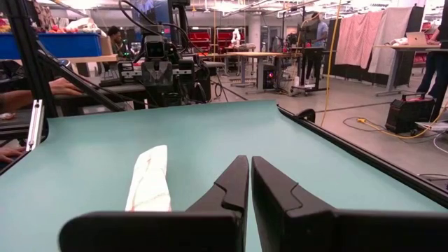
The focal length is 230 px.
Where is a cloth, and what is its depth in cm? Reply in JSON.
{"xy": [358, 29], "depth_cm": 423.5}
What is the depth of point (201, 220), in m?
0.035
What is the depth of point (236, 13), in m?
4.795
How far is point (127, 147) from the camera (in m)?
0.538
